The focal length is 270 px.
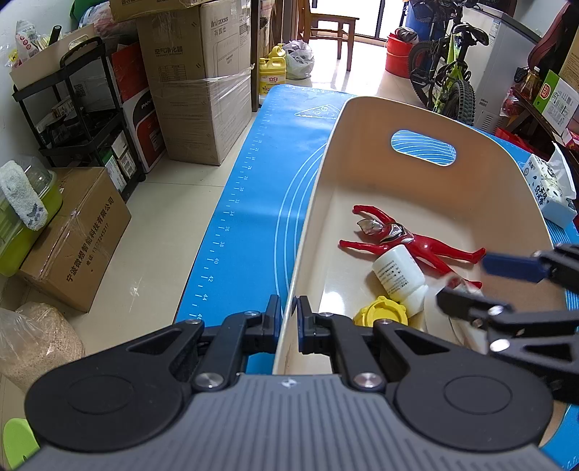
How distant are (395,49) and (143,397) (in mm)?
2316

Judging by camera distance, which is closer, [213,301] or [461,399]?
[461,399]

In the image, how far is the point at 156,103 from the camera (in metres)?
0.801

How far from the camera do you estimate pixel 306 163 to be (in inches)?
13.90

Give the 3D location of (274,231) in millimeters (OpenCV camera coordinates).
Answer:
(-18, -7, 287)

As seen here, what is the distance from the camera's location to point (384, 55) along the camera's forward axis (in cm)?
210.4

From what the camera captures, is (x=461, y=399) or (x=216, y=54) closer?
(x=461, y=399)

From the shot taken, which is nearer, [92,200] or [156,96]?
[92,200]

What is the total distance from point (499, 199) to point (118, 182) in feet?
3.431

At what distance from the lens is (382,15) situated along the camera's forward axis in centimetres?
206.5

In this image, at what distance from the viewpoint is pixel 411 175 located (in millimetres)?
294

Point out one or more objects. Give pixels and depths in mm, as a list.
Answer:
- white bottle (396, 275): 220 mm
- beige bin (427, 119): 243 mm

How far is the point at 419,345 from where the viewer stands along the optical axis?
7.1 cm

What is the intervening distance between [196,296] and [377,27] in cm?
325.7

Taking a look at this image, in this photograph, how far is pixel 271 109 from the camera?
0.436 m

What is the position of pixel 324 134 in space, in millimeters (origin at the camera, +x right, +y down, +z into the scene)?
(52, -160, 396)

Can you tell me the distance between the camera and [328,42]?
83.37 inches

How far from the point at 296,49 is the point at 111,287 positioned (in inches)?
65.24
